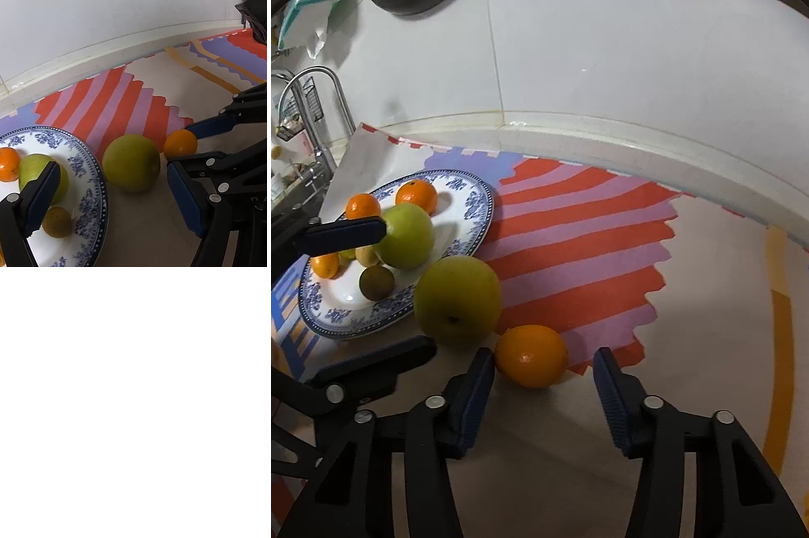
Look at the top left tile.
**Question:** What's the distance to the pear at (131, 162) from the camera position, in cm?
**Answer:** 12.1

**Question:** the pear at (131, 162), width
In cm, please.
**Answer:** 4.8

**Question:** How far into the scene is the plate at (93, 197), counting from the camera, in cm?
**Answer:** 13.5

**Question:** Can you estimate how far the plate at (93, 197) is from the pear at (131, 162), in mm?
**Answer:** 48

